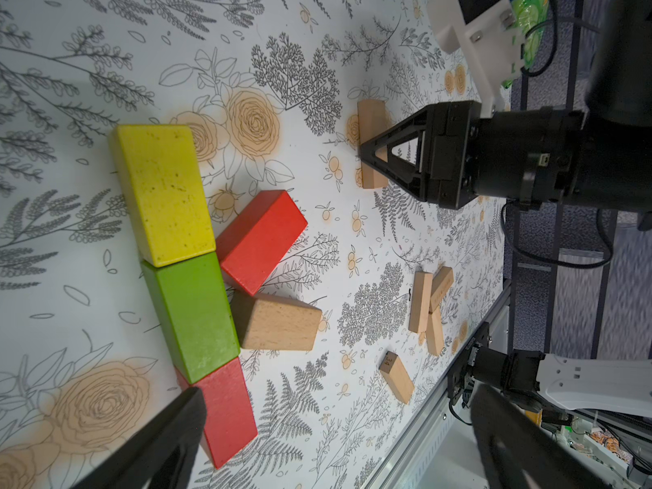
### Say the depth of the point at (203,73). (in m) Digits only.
0.161

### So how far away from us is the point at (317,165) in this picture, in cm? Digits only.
22.7

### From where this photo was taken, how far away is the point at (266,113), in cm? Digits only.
19.1

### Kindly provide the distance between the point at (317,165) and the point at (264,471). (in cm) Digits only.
23.5

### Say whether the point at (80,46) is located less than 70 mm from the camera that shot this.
no

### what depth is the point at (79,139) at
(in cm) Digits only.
12.8

